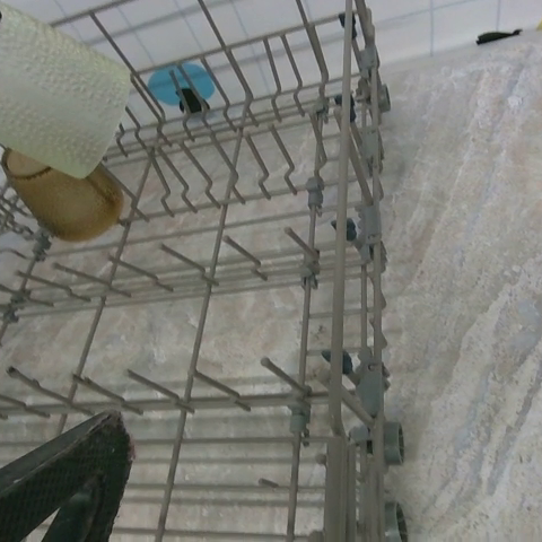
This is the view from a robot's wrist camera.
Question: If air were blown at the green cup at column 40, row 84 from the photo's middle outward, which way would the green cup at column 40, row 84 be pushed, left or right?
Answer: Left.

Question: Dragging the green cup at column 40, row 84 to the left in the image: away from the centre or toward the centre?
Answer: Away from the centre.

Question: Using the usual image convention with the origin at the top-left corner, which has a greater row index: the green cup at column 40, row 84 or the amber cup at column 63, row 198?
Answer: The amber cup.

